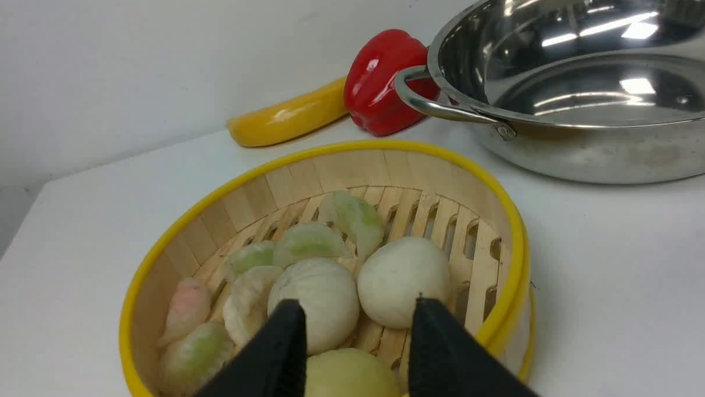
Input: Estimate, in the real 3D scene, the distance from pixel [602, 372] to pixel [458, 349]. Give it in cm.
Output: Best guess: 20.5cm.
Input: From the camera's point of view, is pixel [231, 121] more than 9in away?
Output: yes
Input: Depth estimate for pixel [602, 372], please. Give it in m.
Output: About 0.258m from the camera.
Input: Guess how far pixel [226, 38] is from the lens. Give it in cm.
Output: About 51.3cm from the camera.
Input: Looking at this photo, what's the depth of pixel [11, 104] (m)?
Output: Around 0.513m.
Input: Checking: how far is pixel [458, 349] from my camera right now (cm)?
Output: Maybe 9.1cm.
